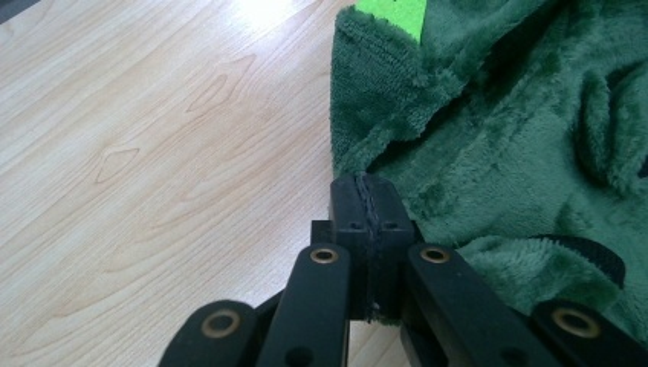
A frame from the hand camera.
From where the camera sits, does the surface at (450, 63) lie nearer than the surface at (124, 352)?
yes
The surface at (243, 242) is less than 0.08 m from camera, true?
no
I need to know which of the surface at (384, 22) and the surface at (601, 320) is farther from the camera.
the surface at (384, 22)
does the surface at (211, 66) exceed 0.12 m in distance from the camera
yes
